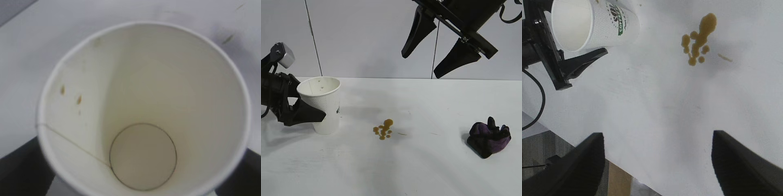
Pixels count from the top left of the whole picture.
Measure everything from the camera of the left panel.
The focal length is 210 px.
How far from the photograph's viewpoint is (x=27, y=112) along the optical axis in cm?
23.6

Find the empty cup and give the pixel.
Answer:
(142, 102)

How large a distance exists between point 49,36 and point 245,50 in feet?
0.81

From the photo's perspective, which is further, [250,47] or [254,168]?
[250,47]

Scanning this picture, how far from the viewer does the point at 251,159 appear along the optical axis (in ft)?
0.28

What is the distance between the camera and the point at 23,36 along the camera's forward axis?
0.28m

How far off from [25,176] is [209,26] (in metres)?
0.27

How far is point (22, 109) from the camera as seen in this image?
238 millimetres

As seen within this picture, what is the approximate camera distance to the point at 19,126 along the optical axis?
0.758 ft

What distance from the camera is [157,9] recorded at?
295 millimetres

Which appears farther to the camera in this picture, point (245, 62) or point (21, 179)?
point (245, 62)

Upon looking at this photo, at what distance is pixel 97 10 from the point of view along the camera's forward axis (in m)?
0.30

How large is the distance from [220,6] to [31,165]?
0.983 ft

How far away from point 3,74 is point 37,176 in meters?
0.20

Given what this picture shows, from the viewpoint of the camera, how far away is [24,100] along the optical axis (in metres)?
0.24

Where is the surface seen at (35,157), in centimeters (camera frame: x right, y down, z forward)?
(-4.4, 2.9, 9.5)

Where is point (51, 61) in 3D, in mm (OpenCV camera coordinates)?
(-101, -37, 261)

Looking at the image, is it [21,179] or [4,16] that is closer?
[21,179]
